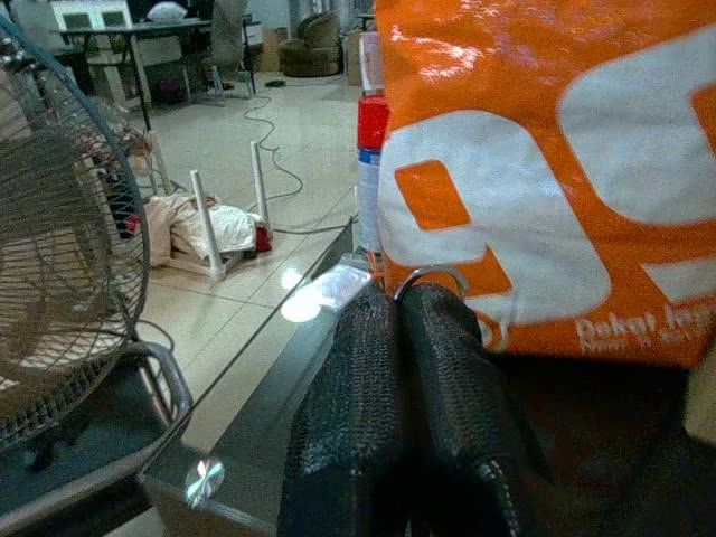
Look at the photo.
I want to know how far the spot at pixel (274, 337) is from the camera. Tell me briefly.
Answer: From where the picture was taken, the spot at pixel (274, 337) is about 45.5 centimeters away.
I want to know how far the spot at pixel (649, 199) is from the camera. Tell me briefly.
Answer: From where the picture was taken, the spot at pixel (649, 199) is about 29.1 centimeters away.
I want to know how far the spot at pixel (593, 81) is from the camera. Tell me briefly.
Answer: From where the picture was taken, the spot at pixel (593, 81) is about 27.2 centimeters away.
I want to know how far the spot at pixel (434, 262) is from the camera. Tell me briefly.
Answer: From where the picture was taken, the spot at pixel (434, 262) is about 37.0 centimeters away.
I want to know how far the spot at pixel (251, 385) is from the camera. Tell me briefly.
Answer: From where the picture was taken, the spot at pixel (251, 385) is about 40.2 centimeters away.
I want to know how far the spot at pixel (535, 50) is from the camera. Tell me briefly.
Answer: From where the picture was taken, the spot at pixel (535, 50) is about 27.9 centimeters away.
